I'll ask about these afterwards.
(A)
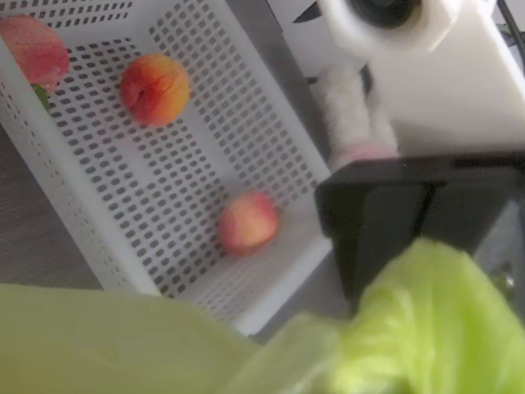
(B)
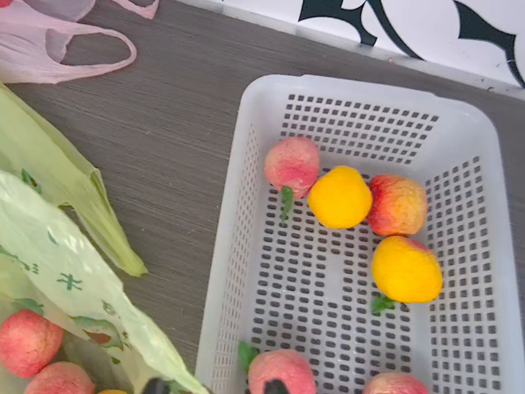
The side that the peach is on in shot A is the left.
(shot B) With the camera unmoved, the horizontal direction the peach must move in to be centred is left.
